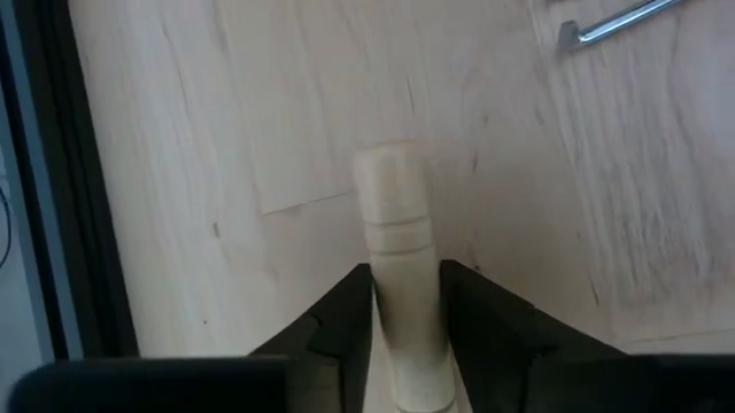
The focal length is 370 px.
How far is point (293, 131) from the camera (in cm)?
10.3
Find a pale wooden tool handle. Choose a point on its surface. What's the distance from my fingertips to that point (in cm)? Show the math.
Where the fingertips would meet: at (405, 275), depth ≈ 11.0 cm
Pale wooden tool handle: at (388, 164), depth ≈ 8.6 cm
Forward = object depth − fingertip depth = 8.6 − 11.0 = -2.4 cm
Right of the fingertips ≈ -0.6 cm
Down from the fingertips ≈ -3.0 cm
Straight-line distance = √(forward² + right² + down²) = √((-2.4)² + (-0.6)² + (-3.0)²) = 3.9 cm
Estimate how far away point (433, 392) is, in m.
0.090
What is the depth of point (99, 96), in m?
0.114
